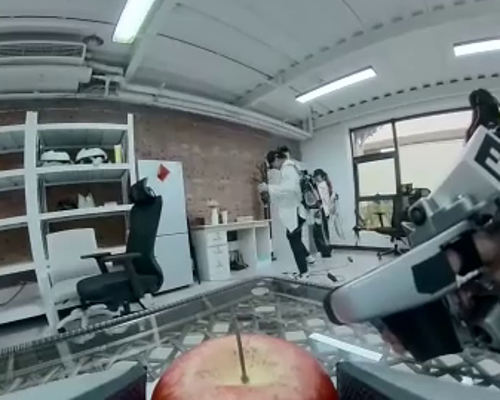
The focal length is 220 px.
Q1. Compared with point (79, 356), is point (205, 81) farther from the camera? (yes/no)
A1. yes

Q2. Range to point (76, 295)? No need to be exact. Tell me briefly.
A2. Estimated at 1.4 m.

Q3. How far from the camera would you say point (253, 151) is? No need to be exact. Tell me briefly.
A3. Roughly 4.3 m from the viewpoint.

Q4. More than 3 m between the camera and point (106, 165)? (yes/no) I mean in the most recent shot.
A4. no

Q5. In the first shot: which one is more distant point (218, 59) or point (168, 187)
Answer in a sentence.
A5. That would be point (218, 59).

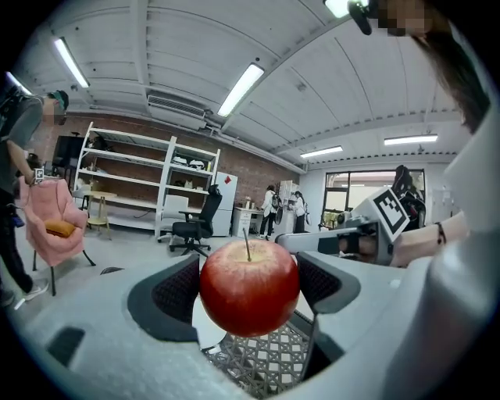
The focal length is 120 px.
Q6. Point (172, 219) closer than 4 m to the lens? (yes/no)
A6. yes

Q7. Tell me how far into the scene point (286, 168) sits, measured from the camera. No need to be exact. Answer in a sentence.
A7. That's 4.6 m.

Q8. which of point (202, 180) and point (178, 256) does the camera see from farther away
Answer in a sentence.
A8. Point (202, 180) is the more distant one.

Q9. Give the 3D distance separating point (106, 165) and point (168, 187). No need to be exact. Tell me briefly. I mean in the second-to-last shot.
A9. ~0.7 m

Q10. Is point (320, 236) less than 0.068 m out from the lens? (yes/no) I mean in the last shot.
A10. no

